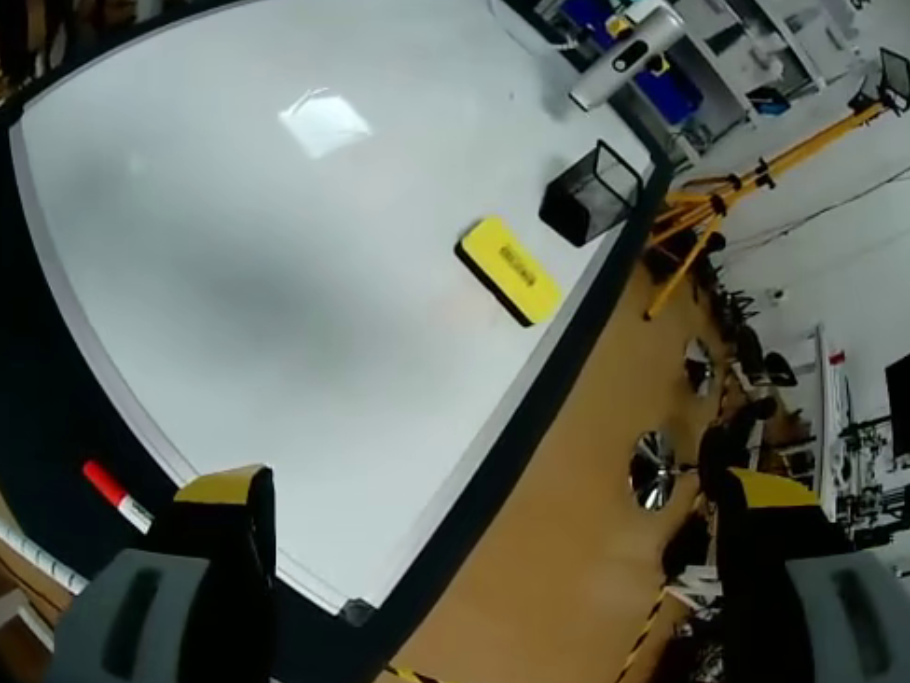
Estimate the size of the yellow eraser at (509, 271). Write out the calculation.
Actual size ≈ 11.0 cm
Endpoints: (472, 228), (547, 316)
Apparent size = √((547 − 472)² + (316 − 228)²) = 116 px
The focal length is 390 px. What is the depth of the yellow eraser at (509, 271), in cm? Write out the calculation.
Depth = focal length × actual size ÷ apparent size = 390 × 11.0 ÷ 116 = 37.0 cm
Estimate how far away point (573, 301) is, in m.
0.446
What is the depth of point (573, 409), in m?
1.436
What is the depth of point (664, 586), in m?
1.399
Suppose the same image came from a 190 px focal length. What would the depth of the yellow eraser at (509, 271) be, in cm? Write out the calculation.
Depth = focal length × actual size ÷ apparent size = 190 × 11.0 ÷ 116 = 18.0 cm
